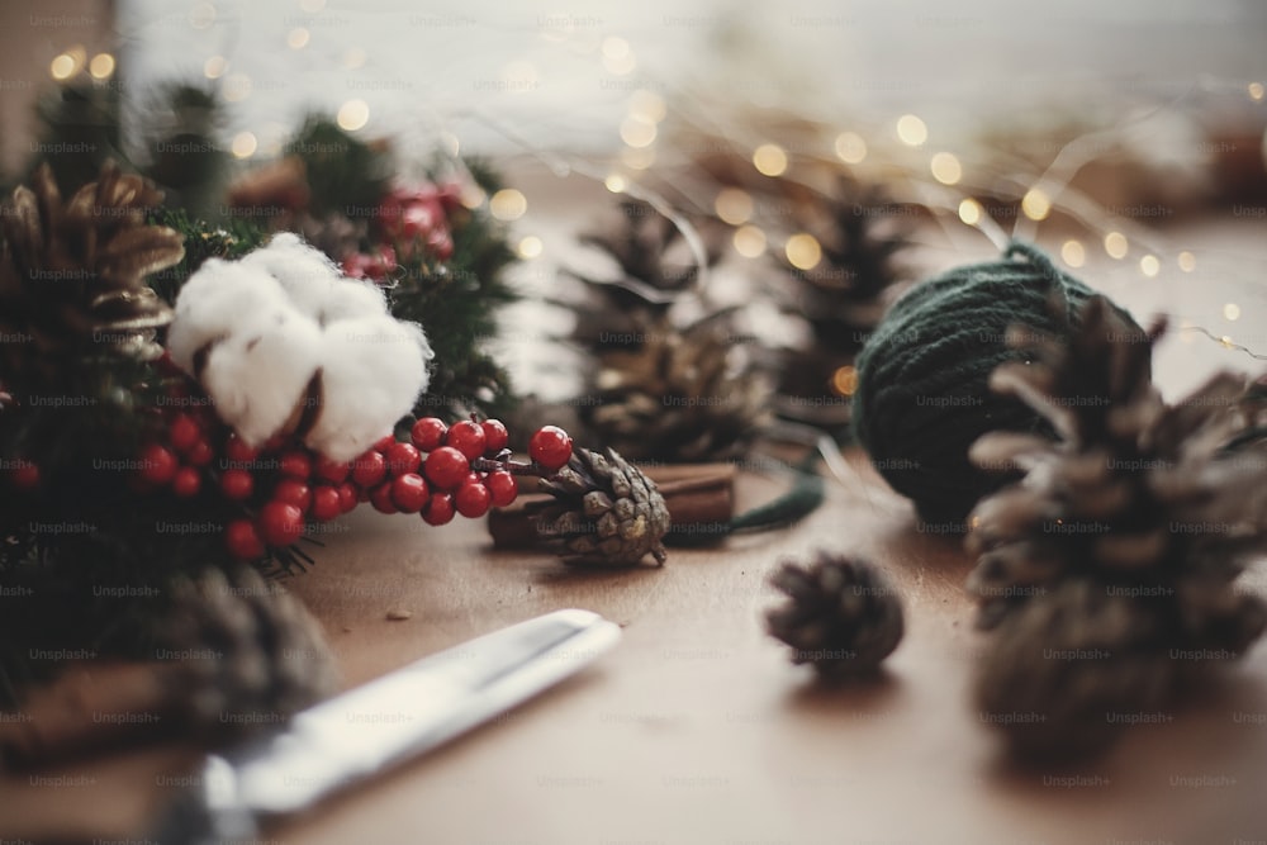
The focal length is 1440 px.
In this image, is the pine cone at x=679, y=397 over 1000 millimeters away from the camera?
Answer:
no
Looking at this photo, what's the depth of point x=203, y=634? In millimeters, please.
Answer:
349
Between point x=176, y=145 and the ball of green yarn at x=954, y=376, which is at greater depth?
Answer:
point x=176, y=145
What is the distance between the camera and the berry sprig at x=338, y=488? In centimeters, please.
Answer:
43.1
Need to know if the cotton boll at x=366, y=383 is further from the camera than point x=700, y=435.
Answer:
no
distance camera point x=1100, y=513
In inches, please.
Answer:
14.2
